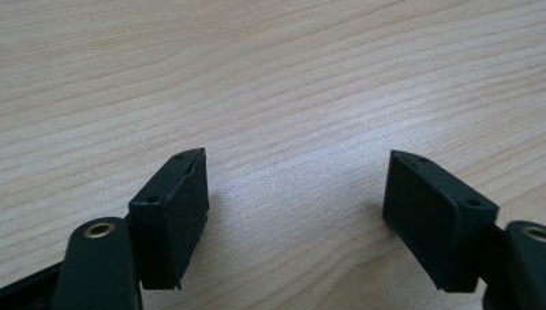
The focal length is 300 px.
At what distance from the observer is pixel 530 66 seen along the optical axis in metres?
0.144

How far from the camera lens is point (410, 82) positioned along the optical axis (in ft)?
0.451

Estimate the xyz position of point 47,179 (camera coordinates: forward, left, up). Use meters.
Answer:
(0.110, 0.085, -0.009)

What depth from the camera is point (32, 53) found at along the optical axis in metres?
0.143

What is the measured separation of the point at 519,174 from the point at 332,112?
7.5 cm

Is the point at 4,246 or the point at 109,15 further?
the point at 109,15

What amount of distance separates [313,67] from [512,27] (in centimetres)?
11.2

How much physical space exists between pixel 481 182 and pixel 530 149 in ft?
0.095

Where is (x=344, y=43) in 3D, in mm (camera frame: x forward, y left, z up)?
(150, -36, 57)

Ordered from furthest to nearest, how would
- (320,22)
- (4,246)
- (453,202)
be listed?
(320,22) > (4,246) > (453,202)

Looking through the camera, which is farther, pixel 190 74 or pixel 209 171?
pixel 190 74

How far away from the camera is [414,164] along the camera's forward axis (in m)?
0.081

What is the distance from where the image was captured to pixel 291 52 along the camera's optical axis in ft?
0.480

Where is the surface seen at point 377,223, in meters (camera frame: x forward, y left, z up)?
(0.104, -0.036, -0.024)

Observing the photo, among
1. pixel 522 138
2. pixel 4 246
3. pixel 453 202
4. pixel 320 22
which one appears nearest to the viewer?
pixel 453 202

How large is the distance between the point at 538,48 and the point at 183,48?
17.8 cm

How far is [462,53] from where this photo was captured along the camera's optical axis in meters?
0.148

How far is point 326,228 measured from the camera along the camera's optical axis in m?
0.103

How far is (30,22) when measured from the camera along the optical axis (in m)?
0.155

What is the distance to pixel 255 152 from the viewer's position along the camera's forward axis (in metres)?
0.118

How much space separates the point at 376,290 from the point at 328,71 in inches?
3.72
